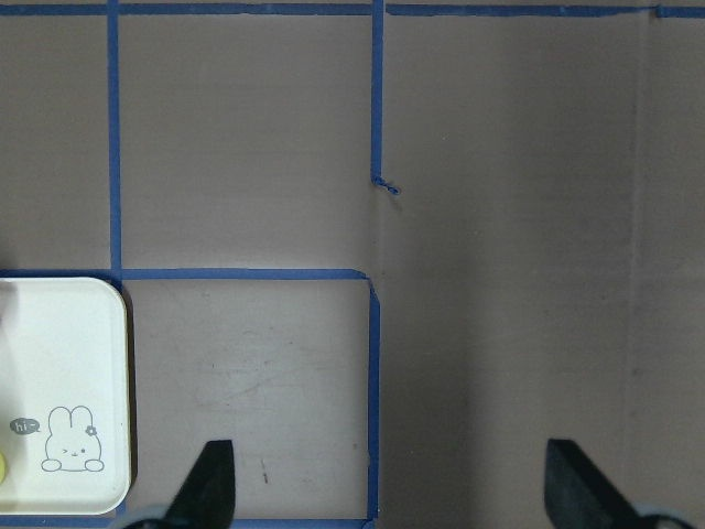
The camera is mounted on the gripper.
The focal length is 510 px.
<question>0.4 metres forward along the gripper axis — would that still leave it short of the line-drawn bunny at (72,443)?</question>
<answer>no</answer>
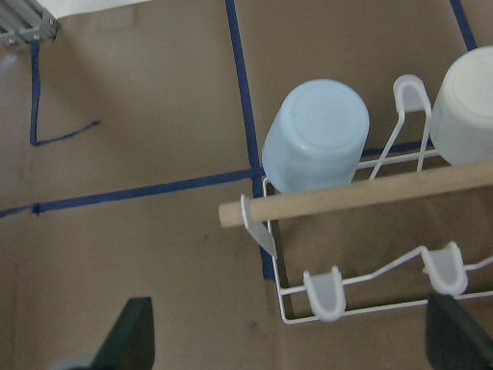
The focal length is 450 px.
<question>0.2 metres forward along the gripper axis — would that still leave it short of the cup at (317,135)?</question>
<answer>no</answer>
